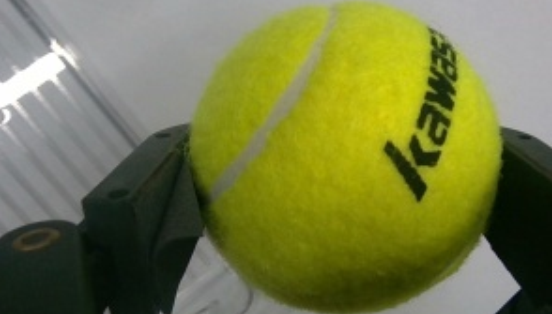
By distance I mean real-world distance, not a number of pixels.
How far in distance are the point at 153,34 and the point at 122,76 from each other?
0.026 m

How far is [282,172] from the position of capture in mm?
62

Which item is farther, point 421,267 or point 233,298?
point 233,298

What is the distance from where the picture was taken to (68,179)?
0.207 meters

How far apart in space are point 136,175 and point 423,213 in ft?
0.172

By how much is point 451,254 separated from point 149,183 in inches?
2.18

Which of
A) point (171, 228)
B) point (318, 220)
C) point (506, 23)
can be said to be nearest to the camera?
point (318, 220)

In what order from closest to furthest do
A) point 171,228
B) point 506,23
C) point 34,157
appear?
point 171,228 < point 34,157 < point 506,23

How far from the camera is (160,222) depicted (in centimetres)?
8.1

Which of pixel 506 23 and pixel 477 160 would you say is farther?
pixel 506 23

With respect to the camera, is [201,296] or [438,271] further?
[201,296]

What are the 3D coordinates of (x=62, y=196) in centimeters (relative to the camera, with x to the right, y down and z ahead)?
(-10.2, 1.9, 20.7)

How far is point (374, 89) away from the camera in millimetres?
59

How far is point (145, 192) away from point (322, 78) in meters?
0.038

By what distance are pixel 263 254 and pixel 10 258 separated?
0.133 feet

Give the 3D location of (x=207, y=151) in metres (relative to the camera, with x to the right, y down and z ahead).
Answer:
(-0.012, -0.001, 0.074)

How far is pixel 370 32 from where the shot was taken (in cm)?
6.5

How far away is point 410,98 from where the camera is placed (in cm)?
5.9

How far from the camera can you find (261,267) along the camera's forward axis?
2.74 inches

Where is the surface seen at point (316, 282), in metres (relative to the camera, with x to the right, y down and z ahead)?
(0.007, 0.021, 0.066)

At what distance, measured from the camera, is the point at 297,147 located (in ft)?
0.199

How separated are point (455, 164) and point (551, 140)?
0.236 meters

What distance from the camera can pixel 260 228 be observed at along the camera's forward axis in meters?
0.066
